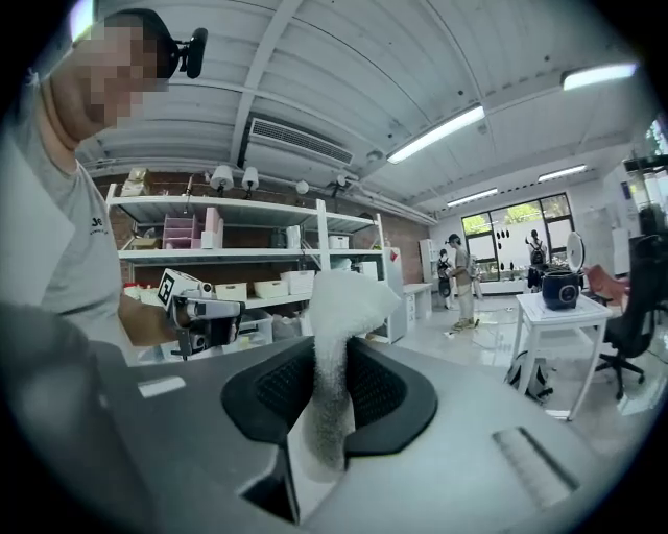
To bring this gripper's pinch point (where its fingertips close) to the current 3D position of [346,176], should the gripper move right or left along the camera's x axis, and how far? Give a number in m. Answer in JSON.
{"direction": "right", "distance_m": 0.182}

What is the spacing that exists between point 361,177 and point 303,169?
1.074m

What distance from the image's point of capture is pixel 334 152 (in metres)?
1.714

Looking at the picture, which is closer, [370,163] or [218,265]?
[218,265]

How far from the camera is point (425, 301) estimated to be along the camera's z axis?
3.069 metres

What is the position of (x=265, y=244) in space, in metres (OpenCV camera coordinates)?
(-0.866, -0.211, 1.892)

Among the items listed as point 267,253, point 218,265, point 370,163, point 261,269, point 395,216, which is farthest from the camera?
point 395,216

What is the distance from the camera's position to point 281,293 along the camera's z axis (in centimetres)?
133.9

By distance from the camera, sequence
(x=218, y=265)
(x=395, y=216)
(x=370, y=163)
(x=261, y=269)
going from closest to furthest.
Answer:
(x=218, y=265) < (x=261, y=269) < (x=370, y=163) < (x=395, y=216)

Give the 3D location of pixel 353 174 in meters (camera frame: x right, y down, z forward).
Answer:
(0.301, -1.376, 2.315)

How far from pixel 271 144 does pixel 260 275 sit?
60.17 inches

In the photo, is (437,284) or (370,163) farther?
(437,284)

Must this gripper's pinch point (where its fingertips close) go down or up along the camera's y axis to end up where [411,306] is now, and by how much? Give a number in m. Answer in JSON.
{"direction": "down", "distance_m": 0.786}

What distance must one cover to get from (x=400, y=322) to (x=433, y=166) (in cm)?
281.6

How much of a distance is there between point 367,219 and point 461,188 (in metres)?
2.537

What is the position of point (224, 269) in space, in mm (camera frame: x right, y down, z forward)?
(-1235, 95, 1576)

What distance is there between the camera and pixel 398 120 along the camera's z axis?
144.4cm

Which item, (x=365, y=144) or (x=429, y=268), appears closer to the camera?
(x=365, y=144)

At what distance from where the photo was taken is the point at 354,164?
7.619ft

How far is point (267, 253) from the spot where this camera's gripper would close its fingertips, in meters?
1.311

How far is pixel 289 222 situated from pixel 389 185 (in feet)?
7.743

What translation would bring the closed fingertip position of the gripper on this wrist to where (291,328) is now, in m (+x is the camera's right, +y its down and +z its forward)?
(-0.366, 0.533, 1.190)

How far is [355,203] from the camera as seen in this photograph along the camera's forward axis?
297.0 centimetres

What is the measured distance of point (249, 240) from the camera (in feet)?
5.864

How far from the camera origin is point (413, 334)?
240.9 cm

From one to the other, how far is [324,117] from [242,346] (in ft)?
6.901

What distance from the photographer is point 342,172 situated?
2.072m
